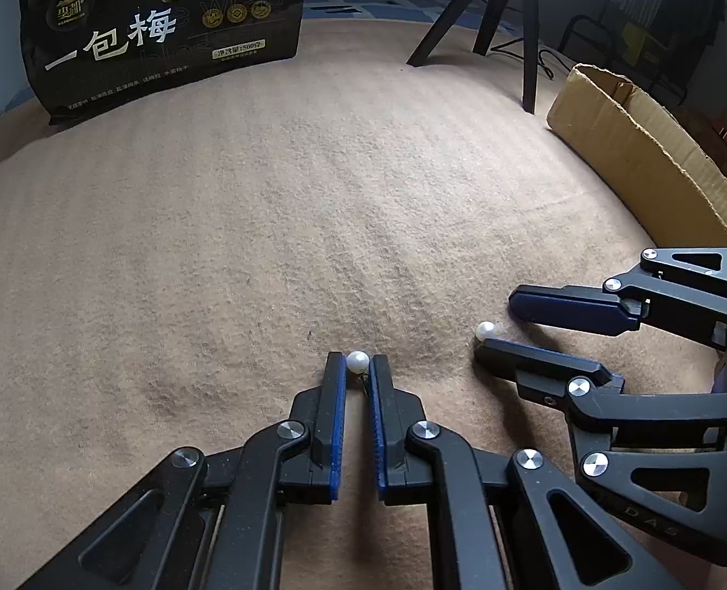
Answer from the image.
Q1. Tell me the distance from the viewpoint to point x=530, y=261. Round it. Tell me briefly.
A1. Roughly 16 cm from the viewpoint.

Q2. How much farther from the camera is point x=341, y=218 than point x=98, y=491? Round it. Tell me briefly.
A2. About 7 cm.

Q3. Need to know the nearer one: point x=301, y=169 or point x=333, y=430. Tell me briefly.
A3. Should be point x=333, y=430.

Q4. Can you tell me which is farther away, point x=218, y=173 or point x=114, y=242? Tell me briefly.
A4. Point x=218, y=173 is the farther one.

